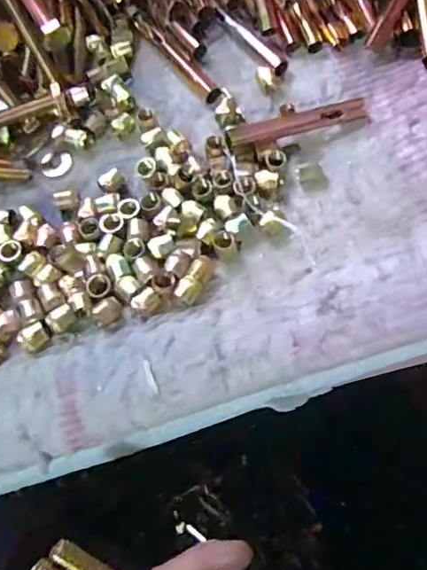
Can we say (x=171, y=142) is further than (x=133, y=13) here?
No

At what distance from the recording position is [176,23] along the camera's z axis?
0.345m

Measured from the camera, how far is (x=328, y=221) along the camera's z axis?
0.945 feet

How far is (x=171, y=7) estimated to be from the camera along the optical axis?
345 millimetres

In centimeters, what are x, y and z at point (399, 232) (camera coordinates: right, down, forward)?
(9.6, -2.7, 27.9)

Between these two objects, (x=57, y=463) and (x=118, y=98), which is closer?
(x=57, y=463)

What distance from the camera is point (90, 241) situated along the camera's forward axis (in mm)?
284

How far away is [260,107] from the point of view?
0.321 meters

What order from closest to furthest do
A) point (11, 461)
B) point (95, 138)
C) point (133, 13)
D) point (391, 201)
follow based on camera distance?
point (11, 461) → point (391, 201) → point (95, 138) → point (133, 13)

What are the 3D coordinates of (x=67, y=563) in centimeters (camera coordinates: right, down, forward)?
(-5.6, 10.7, 21.9)

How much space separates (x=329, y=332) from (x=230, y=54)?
0.647ft

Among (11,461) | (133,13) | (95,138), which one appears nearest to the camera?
(11,461)

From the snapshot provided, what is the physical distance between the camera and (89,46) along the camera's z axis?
0.347 m

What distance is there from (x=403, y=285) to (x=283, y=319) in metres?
0.060

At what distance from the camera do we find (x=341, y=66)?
331mm

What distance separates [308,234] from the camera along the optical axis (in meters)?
0.285

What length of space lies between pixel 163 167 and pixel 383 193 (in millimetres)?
121

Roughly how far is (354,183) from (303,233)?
0.141ft

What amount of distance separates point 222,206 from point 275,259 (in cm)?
4.0

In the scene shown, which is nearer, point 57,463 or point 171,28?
point 57,463

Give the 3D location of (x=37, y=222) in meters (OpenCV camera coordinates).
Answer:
(-0.096, -0.034, 0.296)

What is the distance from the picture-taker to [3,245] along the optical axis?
11.26 inches
